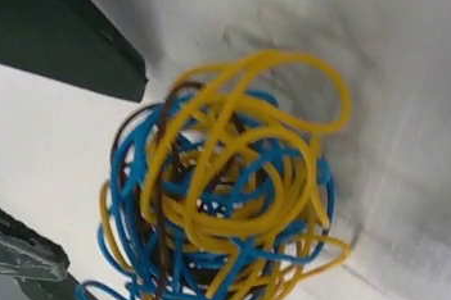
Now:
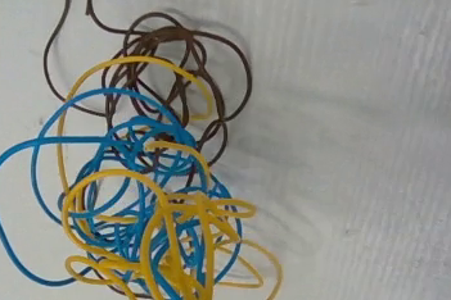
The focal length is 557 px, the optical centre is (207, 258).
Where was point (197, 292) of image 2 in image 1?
moved
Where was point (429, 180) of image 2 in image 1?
out of view
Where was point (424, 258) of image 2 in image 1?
out of view
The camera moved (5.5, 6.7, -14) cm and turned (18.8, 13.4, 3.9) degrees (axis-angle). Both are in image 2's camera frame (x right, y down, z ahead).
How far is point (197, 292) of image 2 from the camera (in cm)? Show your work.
Match in image 1: it moved, so can't triangulate
Depth ≈ 14.2 cm
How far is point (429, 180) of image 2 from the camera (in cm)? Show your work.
Match in image 1: out of view, so can't triangulate
Depth ≈ 21.0 cm
